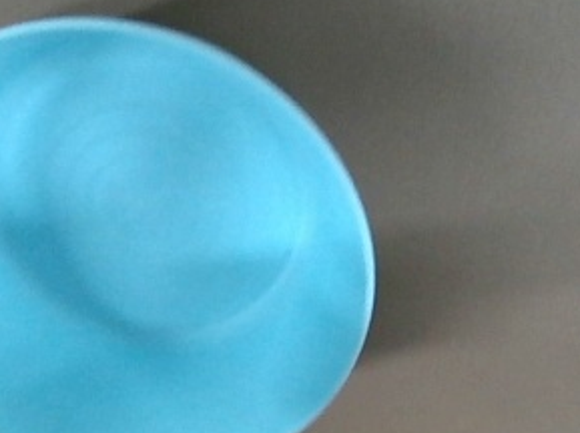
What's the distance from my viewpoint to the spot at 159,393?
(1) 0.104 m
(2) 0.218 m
2
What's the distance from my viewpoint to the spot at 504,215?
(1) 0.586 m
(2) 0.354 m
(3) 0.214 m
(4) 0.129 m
3
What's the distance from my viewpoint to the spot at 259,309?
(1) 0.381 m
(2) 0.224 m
2
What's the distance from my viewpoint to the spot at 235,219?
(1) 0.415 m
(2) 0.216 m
2
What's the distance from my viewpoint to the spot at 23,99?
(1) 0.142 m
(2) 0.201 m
2
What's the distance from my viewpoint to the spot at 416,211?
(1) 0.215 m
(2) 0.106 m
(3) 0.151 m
1
